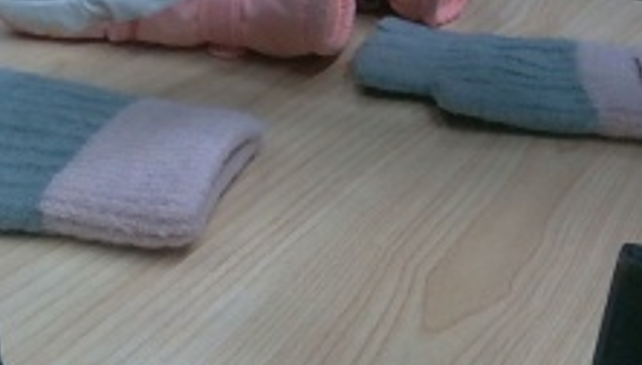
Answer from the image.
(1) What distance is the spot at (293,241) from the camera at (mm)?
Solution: 205
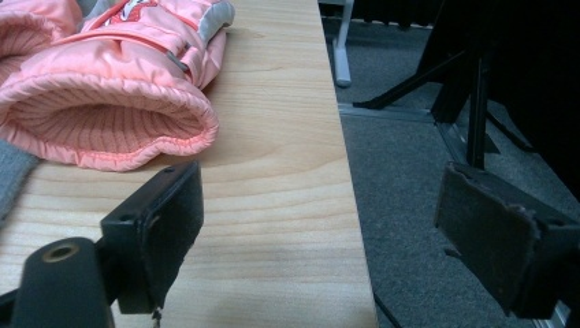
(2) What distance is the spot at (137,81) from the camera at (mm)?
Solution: 121
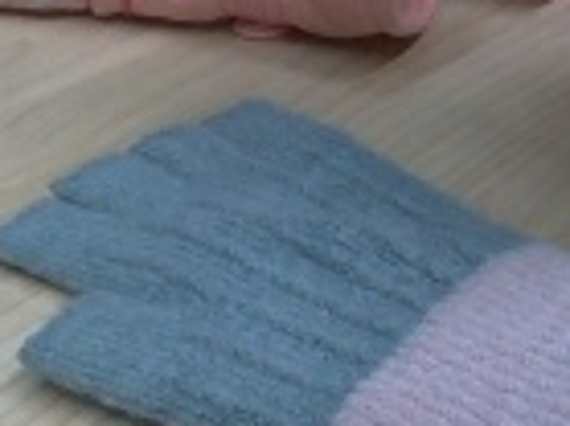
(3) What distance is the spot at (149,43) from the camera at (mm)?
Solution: 323
